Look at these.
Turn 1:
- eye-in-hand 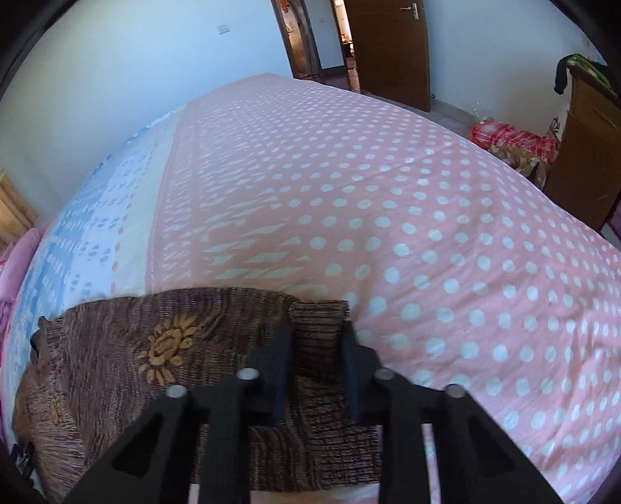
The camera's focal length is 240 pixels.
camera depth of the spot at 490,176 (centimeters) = 18.1
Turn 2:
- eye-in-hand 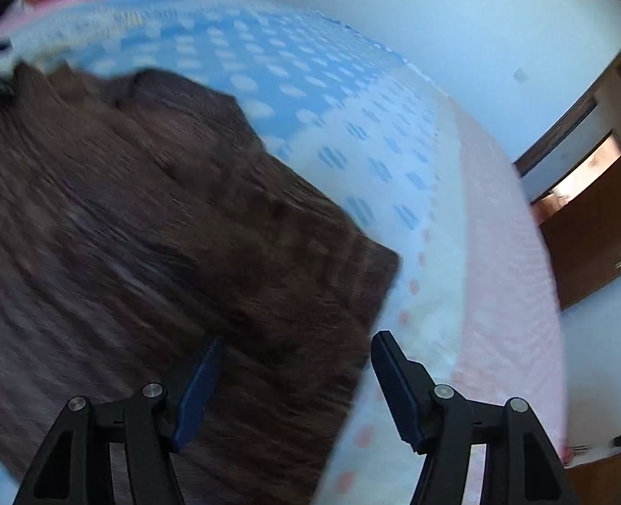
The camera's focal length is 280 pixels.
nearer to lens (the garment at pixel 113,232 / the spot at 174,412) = spot at 174,412
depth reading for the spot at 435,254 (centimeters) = 24.1
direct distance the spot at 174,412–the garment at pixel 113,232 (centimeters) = 10.4
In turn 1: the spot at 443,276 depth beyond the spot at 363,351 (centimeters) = 4.9
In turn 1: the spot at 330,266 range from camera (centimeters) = 16.2
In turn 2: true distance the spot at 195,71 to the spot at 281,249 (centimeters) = 25.3
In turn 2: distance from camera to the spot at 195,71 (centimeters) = 24.9
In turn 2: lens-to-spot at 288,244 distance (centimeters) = 15.7
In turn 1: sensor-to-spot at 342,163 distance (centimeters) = 23.0
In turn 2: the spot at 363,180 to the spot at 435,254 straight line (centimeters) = 9.6
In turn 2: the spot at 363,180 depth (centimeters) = 24.5
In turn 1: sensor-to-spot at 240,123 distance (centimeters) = 37.6
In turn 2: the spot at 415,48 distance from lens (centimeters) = 140.2
